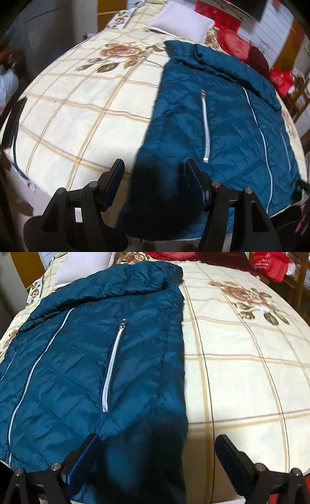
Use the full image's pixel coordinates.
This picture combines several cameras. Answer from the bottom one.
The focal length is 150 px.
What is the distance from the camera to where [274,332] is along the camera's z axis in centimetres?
23.5

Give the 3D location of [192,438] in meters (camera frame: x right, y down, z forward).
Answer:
(0.039, 0.062, 0.140)

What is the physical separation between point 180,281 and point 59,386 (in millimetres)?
440

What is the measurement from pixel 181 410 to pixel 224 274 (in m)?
0.657

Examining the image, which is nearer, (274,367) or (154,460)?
(154,460)

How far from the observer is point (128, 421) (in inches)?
5.01

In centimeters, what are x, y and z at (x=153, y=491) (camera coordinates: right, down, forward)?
(-0.2, 8.2, 8.5)

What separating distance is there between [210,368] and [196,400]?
0.175 ft

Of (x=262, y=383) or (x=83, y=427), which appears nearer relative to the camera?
(x=83, y=427)

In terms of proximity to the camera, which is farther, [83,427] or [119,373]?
[119,373]

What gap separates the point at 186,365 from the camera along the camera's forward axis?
0.636ft

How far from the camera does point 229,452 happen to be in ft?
0.256

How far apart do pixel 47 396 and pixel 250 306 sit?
0.469 meters

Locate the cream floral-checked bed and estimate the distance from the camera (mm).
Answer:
(255, 378), 174 mm

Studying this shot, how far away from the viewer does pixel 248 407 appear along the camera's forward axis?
151 millimetres

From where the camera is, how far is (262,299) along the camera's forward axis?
1.090ft

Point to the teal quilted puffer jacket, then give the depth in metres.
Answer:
[86, 364], 0.189 metres

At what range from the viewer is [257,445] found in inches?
4.89

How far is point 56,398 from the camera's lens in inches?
6.38
